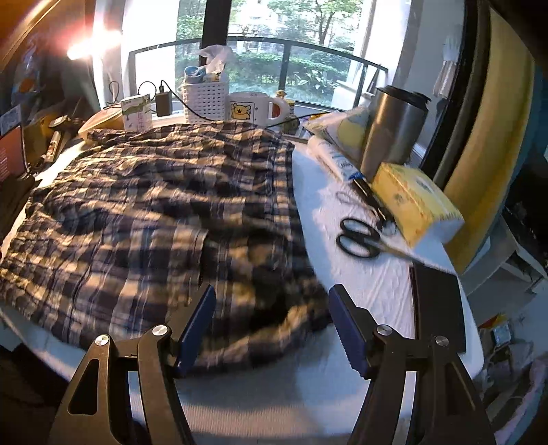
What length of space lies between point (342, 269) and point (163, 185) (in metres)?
0.217

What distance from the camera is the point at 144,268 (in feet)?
0.482

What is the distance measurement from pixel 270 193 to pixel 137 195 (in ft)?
0.522

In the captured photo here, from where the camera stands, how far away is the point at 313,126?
1.057ft

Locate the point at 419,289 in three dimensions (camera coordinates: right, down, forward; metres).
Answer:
(0.147, 0.056, 0.169)

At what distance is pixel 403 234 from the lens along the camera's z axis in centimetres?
23.1

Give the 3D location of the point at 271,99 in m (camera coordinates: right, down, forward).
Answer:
(-0.004, -0.304, 0.404)

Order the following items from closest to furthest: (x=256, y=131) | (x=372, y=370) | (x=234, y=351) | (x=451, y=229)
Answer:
1. (x=372, y=370)
2. (x=234, y=351)
3. (x=451, y=229)
4. (x=256, y=131)

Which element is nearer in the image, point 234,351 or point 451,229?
point 234,351

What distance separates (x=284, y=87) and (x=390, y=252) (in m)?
2.048

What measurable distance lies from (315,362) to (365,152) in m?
0.304

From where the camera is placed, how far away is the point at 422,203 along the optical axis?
0.201 metres

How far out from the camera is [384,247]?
0.703 feet

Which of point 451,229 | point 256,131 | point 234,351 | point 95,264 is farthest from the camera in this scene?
point 256,131

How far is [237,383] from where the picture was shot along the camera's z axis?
116 millimetres

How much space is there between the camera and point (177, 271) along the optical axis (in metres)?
0.148

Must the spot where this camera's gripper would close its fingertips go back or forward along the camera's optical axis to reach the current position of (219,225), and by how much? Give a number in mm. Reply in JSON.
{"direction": "forward", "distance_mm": 46}

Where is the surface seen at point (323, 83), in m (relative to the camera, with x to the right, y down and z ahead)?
(0.527, -1.563, 1.717)

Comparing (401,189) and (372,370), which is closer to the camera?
(372,370)

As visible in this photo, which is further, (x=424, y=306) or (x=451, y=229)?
(x=451, y=229)

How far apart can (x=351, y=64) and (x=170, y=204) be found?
7.745 ft

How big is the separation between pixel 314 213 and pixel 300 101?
6.761 ft

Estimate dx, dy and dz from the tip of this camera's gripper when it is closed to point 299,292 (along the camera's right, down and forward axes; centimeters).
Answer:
(1.8, 0.5, 1.5)

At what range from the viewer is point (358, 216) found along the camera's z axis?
24.8 cm

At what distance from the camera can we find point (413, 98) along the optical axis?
0.645ft

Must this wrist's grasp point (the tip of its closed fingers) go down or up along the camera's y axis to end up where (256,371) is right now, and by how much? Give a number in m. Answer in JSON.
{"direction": "down", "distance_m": 0.060}

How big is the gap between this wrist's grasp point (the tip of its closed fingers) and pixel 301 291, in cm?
2.5
